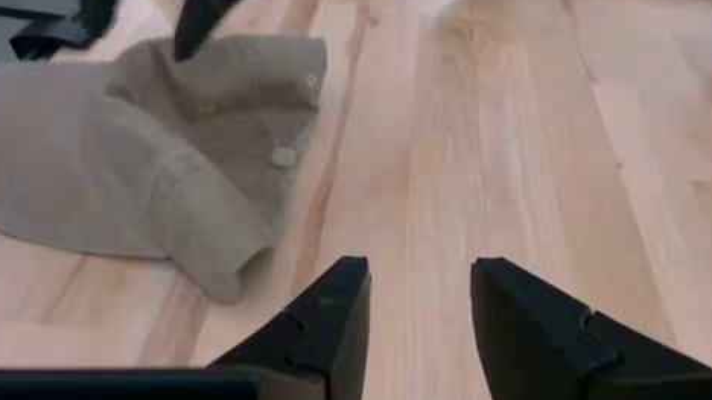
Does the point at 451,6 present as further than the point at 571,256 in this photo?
Yes

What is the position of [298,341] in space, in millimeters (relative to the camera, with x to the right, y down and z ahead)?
(-7, 19, 66)

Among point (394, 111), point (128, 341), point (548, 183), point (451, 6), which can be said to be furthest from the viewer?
point (451, 6)

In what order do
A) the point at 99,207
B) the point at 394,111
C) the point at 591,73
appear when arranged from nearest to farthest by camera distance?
the point at 99,207
the point at 394,111
the point at 591,73

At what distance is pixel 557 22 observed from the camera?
0.450 m

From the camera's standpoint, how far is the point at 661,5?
0.483 meters

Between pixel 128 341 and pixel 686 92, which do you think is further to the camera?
pixel 686 92

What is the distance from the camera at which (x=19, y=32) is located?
1.269 ft

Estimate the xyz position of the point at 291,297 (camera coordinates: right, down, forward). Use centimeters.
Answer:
(-3.2, 4.9, 25.3)

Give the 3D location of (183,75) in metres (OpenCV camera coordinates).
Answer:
(-0.102, -0.074, 0.294)

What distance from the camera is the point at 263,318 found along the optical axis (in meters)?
0.245

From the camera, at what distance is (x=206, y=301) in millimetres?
250

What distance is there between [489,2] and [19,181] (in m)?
0.412

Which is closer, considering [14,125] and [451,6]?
[14,125]

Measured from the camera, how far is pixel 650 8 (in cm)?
47.7

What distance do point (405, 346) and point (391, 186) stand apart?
0.104m

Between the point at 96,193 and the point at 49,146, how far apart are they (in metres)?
0.038

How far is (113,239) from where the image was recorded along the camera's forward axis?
26.0 cm

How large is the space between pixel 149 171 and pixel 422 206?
0.151m

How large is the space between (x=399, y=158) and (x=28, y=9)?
7.575 ft

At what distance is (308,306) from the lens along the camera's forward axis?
0.077 metres

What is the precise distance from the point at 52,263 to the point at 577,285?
0.277 m

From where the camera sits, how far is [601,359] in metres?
0.061
